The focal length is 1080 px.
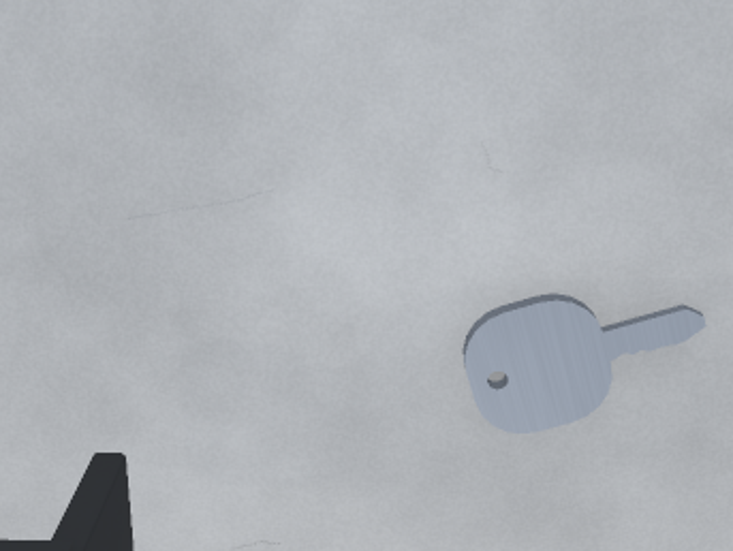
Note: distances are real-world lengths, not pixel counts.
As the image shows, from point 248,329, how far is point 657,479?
90 millimetres

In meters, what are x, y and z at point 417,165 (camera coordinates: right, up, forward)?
(0.009, 0.020, 0.197)

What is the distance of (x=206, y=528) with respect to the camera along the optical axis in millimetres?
225

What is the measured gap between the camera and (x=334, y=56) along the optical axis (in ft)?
0.619

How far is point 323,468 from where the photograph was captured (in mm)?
221

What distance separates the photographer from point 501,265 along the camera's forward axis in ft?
0.671

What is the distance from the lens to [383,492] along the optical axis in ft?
0.732

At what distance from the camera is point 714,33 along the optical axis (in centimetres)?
18.9

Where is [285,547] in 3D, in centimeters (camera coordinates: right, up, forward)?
(-1.7, -5.8, 22.8)

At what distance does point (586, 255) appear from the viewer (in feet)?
0.669

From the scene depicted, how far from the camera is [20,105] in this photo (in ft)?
0.626
